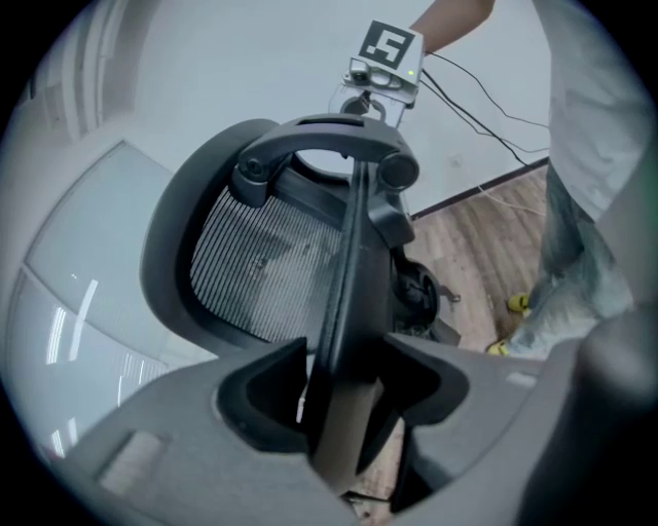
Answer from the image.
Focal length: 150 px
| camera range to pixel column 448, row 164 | 783 mm |
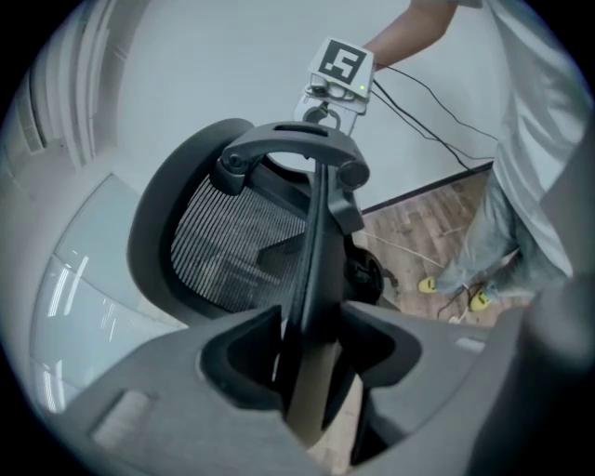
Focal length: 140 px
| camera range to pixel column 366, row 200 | 1177 mm |
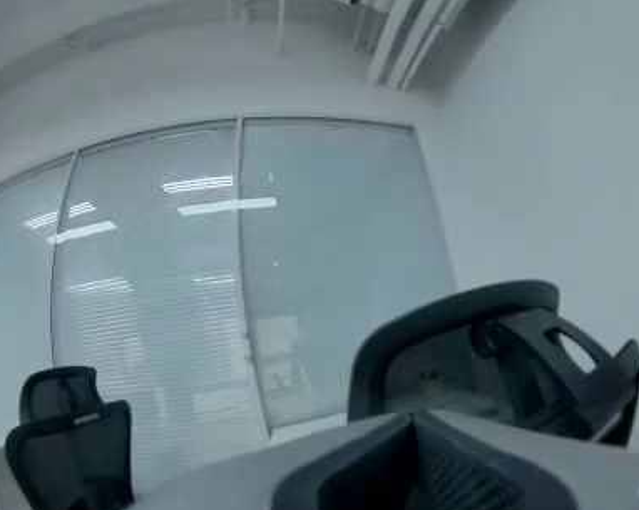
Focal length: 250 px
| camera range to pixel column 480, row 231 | 1302 mm |
